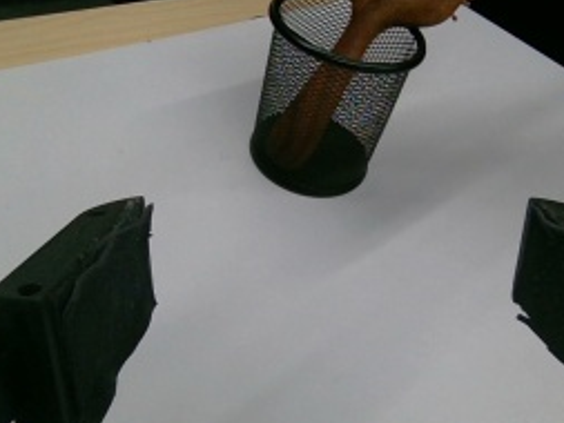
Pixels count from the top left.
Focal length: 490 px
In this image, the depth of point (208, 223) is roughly 0.283 meters.
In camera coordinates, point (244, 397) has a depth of 0.218 meters.
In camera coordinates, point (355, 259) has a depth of 0.285 meters.
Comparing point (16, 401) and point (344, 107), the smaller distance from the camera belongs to point (16, 401).
